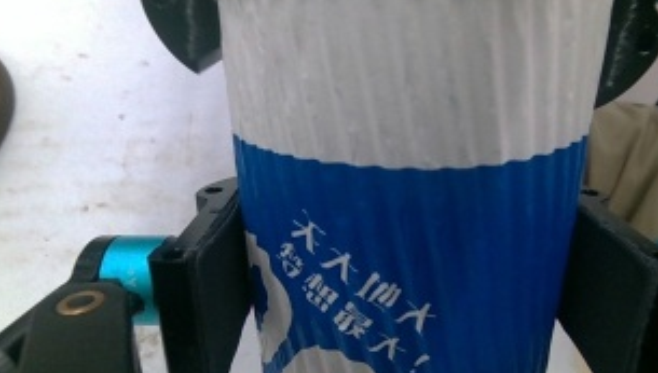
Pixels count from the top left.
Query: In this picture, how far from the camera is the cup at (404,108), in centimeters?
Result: 5.9 cm from the camera.
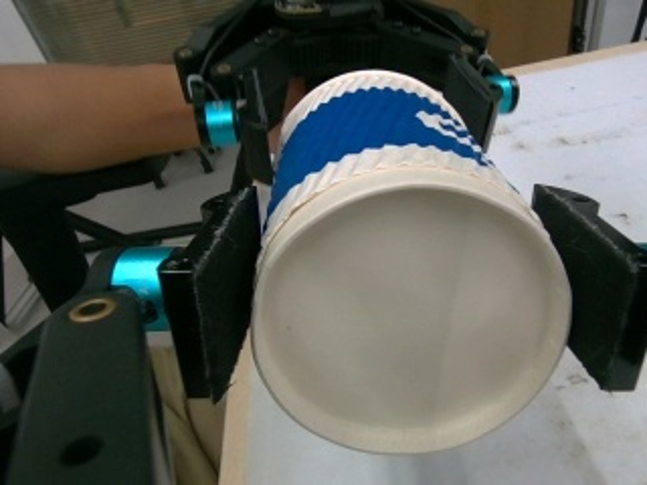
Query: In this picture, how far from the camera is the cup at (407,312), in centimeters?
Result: 7.6 cm from the camera.
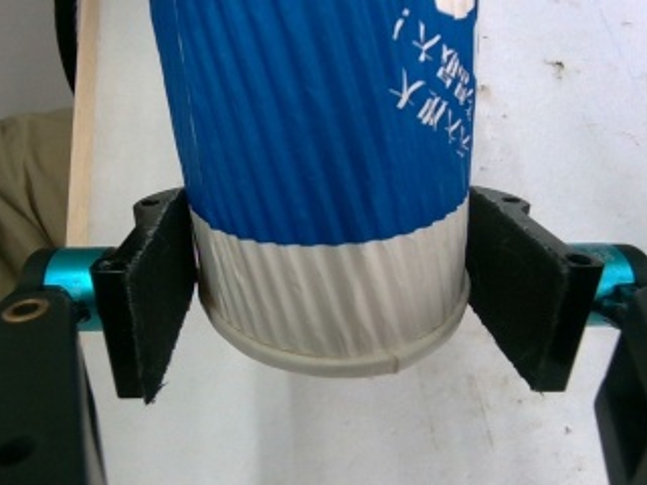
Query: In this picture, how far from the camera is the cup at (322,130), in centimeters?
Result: 6.8 cm from the camera.
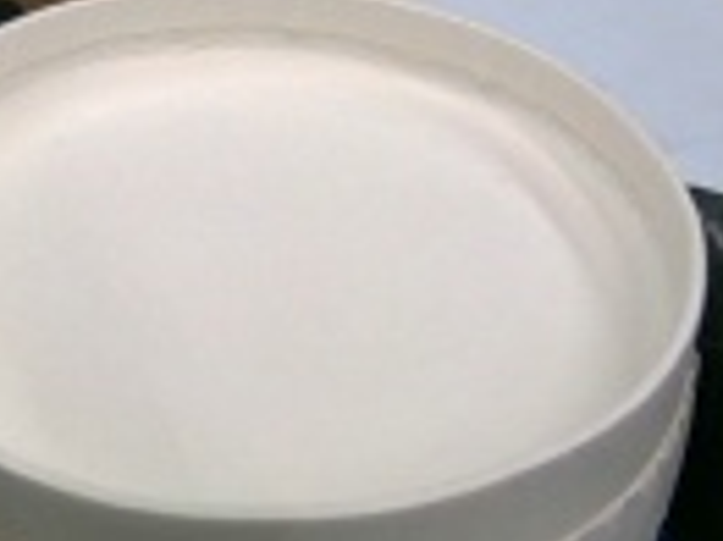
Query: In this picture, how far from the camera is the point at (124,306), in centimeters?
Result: 7.9 cm from the camera.
